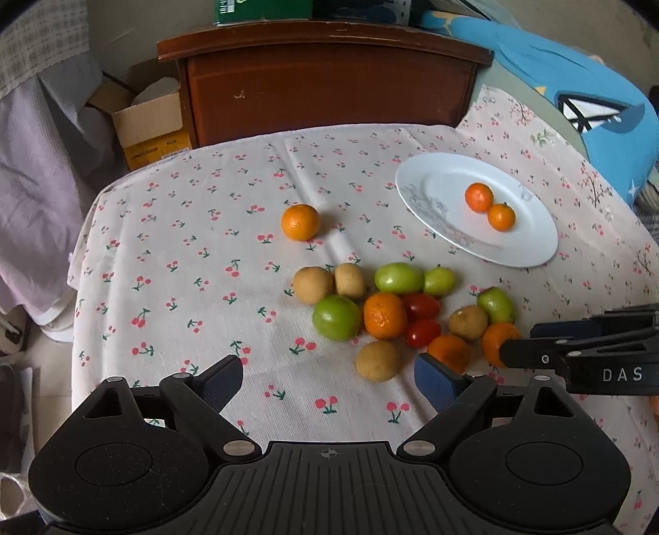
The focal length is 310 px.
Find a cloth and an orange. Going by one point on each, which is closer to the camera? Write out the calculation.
Cloth: pixel (184, 264), depth ≈ 24.3 cm
Orange: pixel (385, 318), depth ≈ 19.3 cm
Compare the depths: 19.3 < 24.3
Closer: orange
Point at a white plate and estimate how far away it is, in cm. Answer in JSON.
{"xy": [433, 181], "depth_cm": 33.8}
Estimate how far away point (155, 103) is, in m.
0.380
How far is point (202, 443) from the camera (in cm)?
6.3
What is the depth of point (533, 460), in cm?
4.8
